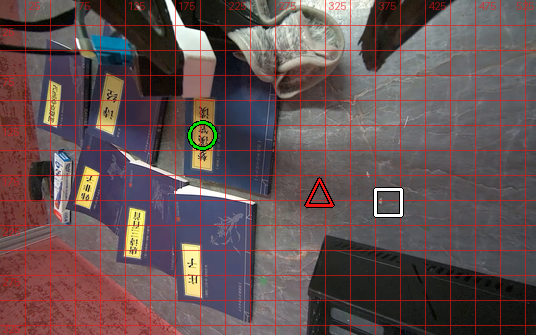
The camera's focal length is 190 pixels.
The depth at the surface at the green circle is 27.3 centimeters.
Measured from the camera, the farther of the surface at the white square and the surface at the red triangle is the surface at the red triangle.
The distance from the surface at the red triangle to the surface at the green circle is 18.0 centimeters.
